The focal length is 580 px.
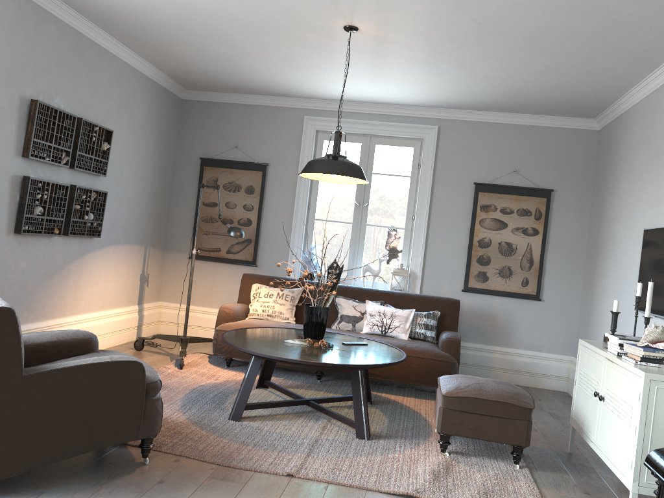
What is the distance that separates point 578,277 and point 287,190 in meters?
3.14

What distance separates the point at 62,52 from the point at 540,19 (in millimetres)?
3439

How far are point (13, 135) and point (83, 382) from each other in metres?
2.22

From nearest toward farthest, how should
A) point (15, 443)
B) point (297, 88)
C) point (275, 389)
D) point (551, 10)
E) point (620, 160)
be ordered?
point (15, 443), point (551, 10), point (275, 389), point (620, 160), point (297, 88)

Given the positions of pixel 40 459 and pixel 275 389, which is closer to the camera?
pixel 40 459

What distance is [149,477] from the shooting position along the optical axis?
8.95ft

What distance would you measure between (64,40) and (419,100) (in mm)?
3224

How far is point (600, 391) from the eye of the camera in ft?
10.9

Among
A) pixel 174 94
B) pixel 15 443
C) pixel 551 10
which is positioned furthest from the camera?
pixel 174 94

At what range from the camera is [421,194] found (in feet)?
19.8

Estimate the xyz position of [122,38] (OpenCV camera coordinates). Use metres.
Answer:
(-1.78, -1.75, 4.87)

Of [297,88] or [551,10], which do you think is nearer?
[551,10]

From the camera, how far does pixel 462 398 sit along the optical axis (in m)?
3.40

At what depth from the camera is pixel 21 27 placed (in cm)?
392

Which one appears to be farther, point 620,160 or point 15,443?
point 620,160

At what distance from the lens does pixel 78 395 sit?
8.43 ft

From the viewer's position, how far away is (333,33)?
4.21 m

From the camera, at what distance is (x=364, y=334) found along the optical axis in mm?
5076

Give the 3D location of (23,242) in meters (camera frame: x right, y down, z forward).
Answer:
(-2.24, -0.02, 4.17)

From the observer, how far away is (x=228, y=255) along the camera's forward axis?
6335 millimetres

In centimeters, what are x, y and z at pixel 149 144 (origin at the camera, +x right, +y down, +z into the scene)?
(-186, -102, 586)

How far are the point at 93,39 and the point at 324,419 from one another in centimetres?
354

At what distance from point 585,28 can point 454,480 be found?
286cm
